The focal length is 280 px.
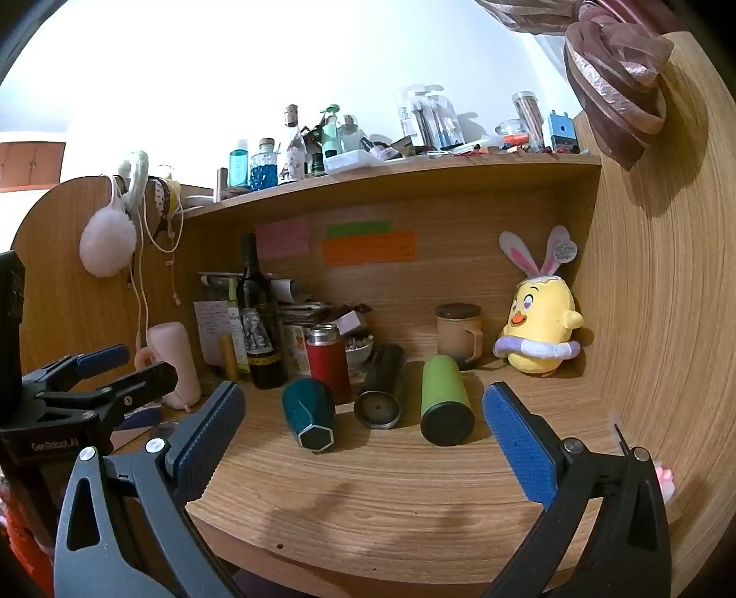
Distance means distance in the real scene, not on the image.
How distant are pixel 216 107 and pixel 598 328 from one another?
44.16 inches

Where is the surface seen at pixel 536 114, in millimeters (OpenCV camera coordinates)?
(344, -376, 384)

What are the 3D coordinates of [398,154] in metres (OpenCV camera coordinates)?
(0.054, -0.223, 0.376)

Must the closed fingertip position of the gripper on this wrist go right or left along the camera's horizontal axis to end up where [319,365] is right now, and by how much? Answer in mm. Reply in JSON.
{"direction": "left", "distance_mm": 69}

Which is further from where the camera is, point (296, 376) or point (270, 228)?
point (270, 228)

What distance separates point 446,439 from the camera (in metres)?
0.311

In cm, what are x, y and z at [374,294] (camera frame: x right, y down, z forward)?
(2.7, -2.5, 62.9)

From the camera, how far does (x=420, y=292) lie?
60.1cm

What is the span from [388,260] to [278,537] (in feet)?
1.767

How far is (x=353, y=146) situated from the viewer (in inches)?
18.61

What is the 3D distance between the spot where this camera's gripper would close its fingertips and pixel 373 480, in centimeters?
21.1

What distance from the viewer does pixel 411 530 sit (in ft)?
0.637

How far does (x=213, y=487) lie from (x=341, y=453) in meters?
0.169

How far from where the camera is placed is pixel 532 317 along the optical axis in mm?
417

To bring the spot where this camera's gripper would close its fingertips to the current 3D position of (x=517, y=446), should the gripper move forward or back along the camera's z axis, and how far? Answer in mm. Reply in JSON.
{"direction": "back", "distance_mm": 52}

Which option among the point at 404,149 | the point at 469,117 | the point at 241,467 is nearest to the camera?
the point at 241,467

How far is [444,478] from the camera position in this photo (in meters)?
0.258

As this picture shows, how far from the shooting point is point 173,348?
1.332 feet

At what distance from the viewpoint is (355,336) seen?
58.5 centimetres

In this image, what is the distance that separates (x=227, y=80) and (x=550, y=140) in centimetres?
92.3

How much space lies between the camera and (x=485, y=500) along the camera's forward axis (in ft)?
0.697

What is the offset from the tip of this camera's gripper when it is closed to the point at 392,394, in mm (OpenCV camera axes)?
(40, 83, 237)

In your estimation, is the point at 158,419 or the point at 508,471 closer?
the point at 508,471

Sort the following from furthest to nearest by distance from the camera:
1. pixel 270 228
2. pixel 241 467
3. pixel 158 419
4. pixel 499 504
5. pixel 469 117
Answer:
pixel 270 228, pixel 469 117, pixel 158 419, pixel 241 467, pixel 499 504

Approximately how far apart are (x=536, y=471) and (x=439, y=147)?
570 mm

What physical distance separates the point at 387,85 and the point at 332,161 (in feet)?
1.250

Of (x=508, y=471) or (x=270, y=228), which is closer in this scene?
(x=508, y=471)
